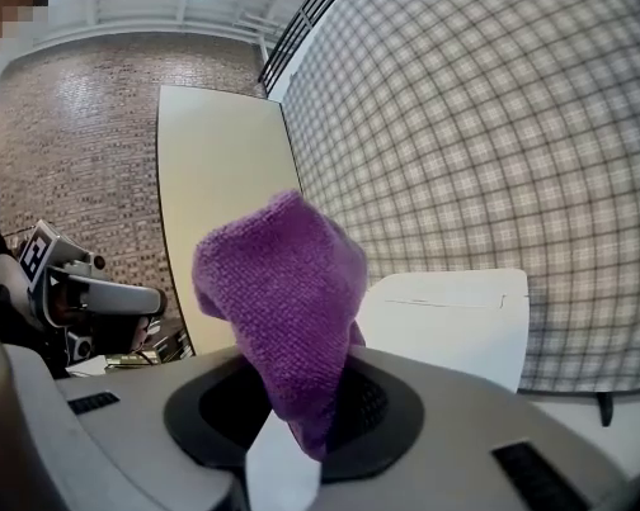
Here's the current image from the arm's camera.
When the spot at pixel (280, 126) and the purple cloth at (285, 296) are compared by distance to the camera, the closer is the purple cloth at (285, 296).
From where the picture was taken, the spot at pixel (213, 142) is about 0.91 m away.
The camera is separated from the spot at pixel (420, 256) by 0.66 m.
